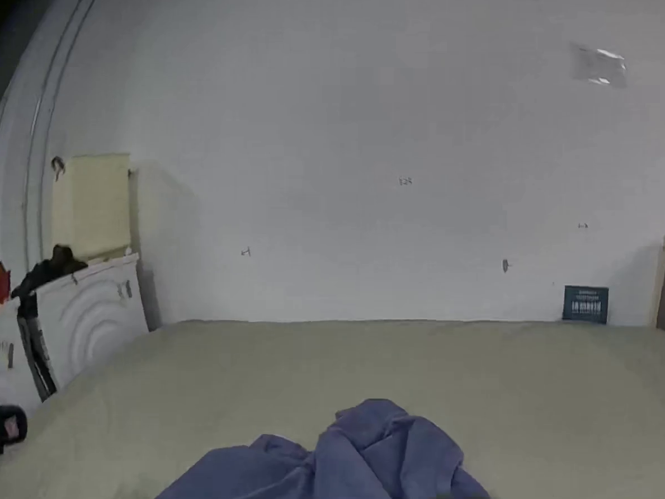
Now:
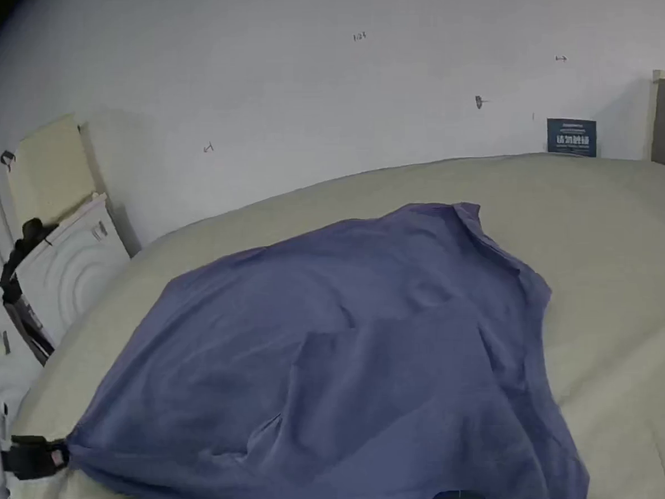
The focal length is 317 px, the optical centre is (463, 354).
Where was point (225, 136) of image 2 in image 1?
[264, 245]
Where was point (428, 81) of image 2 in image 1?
[461, 238]
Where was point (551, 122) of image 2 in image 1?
[568, 289]
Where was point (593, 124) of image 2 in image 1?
[606, 291]
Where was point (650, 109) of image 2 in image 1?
[658, 274]
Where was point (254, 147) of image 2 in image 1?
[289, 265]
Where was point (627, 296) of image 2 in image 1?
out of view
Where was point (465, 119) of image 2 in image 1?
[489, 279]
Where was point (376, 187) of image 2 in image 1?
[405, 346]
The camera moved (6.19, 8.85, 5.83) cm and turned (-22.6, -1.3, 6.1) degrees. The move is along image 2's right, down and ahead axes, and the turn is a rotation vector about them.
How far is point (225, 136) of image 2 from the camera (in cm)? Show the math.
Match in image 1: (264, 245)
Lens distortion: too large to triangulate
Depth ≈ 73.4 cm
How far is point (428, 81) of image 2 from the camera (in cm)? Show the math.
Match in image 1: (461, 238)
Lens distortion: too large to triangulate
Depth ≈ 73.2 cm
